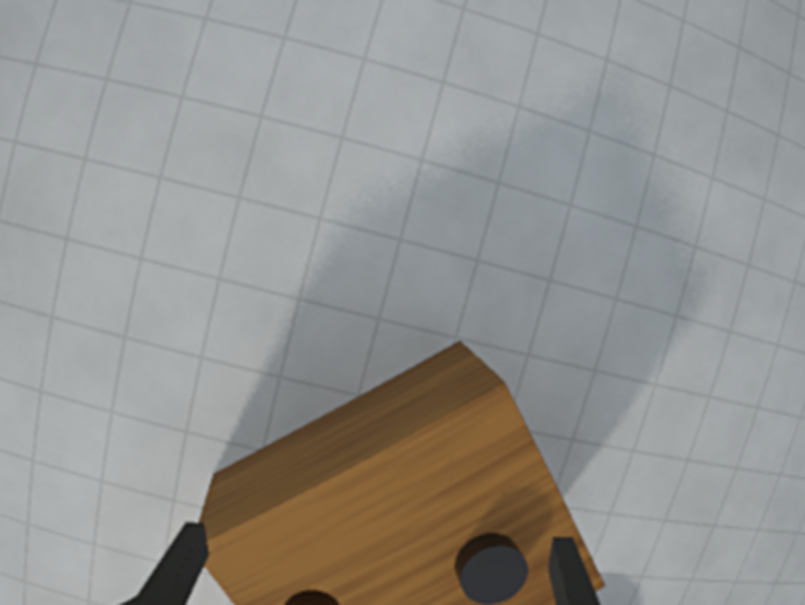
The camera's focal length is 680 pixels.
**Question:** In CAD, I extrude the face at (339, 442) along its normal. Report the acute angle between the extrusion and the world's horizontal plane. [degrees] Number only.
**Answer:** 0

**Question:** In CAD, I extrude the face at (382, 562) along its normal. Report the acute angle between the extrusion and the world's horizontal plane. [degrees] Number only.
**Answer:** 90

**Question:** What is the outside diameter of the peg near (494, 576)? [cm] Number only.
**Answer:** 2.8

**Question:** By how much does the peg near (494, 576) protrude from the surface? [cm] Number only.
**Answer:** 1.2

